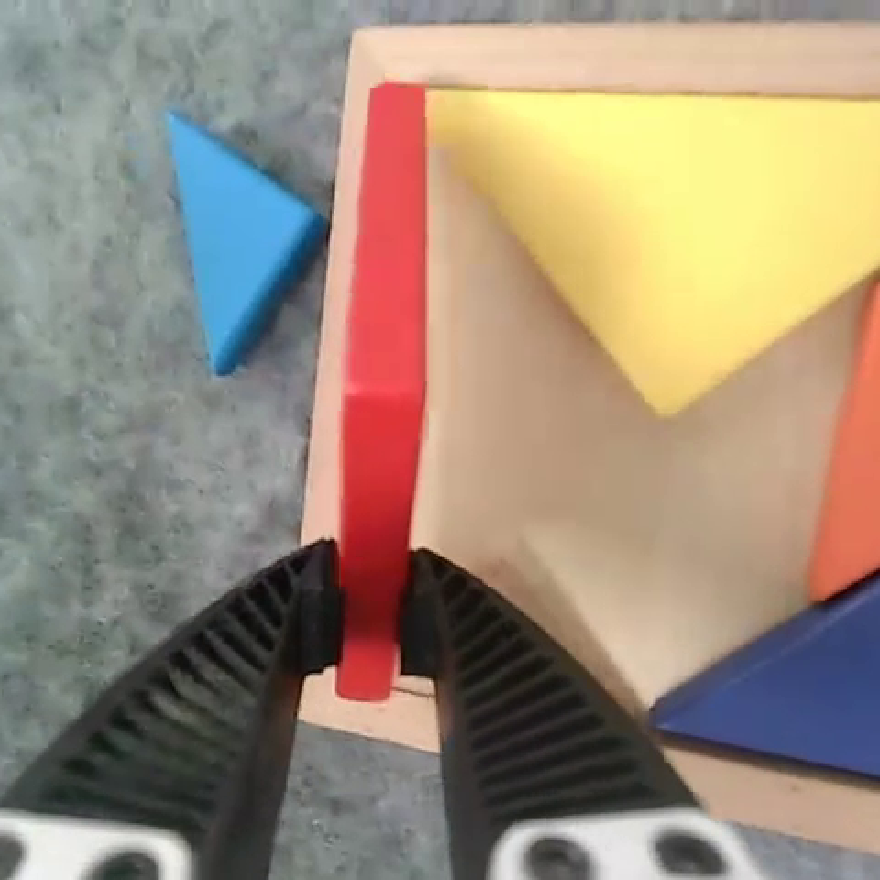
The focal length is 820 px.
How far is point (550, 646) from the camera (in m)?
0.10
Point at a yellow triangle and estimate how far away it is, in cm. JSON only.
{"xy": [710, 222], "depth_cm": 12.7}
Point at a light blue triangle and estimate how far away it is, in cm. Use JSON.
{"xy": [239, 230], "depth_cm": 14.8}
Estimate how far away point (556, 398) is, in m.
0.14
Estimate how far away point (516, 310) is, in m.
0.14
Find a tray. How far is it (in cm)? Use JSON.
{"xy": [637, 52], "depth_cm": 12.9}
